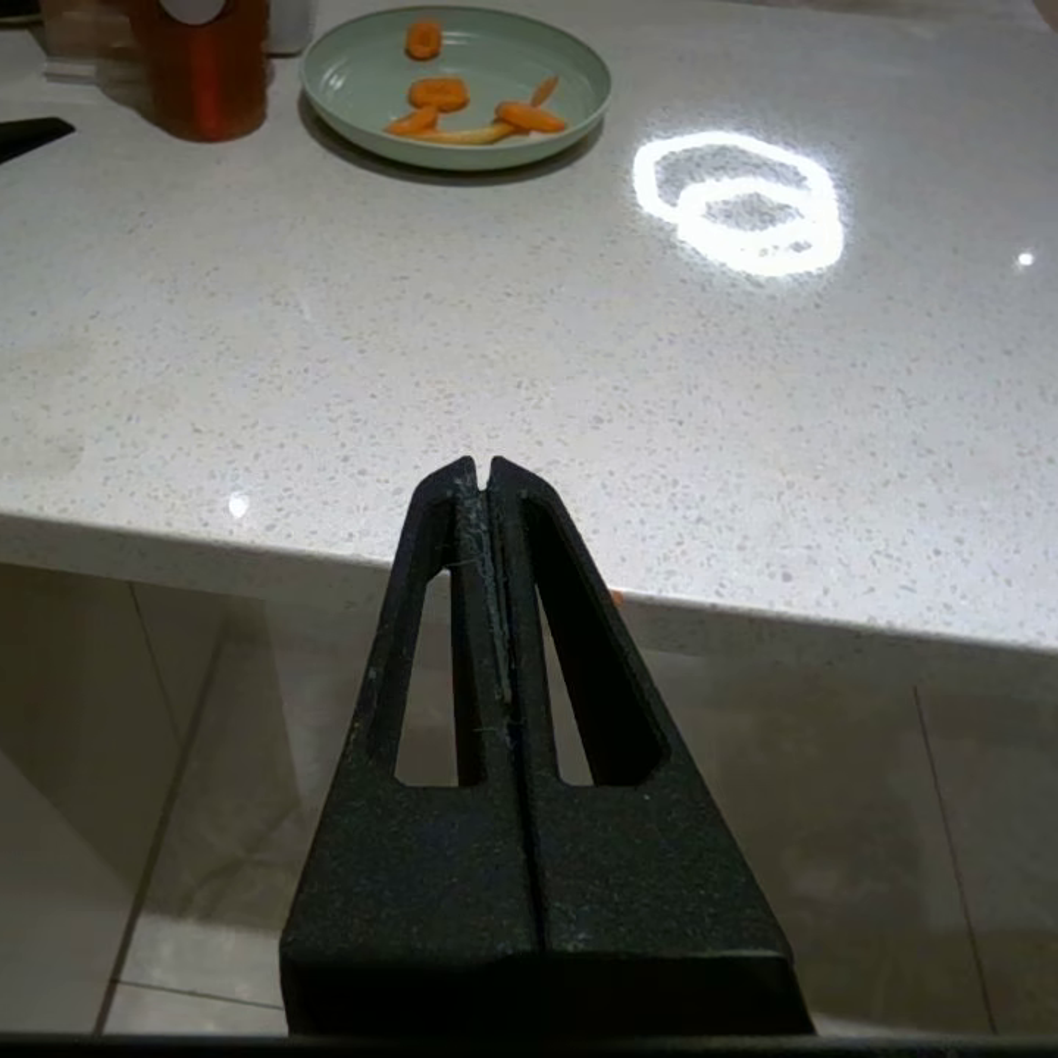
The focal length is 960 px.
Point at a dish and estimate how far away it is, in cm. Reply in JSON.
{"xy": [507, 49], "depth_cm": 67.0}
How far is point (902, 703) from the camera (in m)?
1.35
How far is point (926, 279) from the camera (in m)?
0.53
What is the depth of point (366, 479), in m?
0.42
